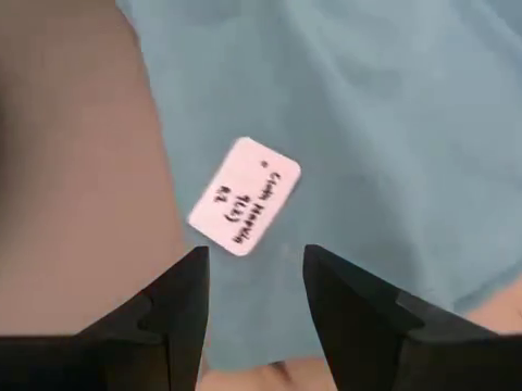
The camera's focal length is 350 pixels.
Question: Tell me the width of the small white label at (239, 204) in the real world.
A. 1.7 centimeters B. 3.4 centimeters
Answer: B. 3.4 centimeters

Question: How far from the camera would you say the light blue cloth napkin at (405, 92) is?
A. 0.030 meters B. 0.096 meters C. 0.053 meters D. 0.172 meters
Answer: D. 0.172 meters

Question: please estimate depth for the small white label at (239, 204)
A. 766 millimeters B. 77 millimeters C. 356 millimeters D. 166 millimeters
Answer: D. 166 millimeters

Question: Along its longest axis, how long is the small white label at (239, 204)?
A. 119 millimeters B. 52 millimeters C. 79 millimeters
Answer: B. 52 millimeters

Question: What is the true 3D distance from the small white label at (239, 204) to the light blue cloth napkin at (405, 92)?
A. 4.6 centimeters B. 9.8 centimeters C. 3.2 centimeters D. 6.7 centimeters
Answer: B. 9.8 centimeters

